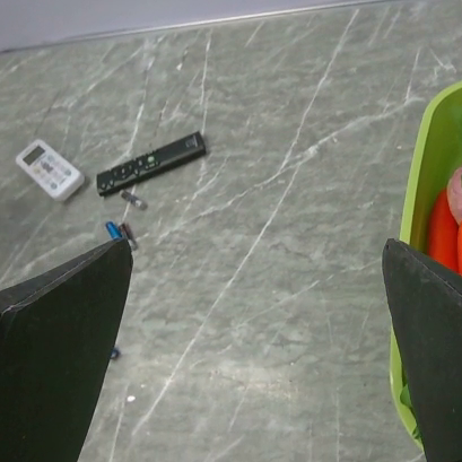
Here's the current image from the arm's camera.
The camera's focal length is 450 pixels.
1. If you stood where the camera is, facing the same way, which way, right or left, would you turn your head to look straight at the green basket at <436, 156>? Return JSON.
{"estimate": "right"}
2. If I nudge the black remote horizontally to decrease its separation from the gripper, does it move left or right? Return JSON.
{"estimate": "right"}
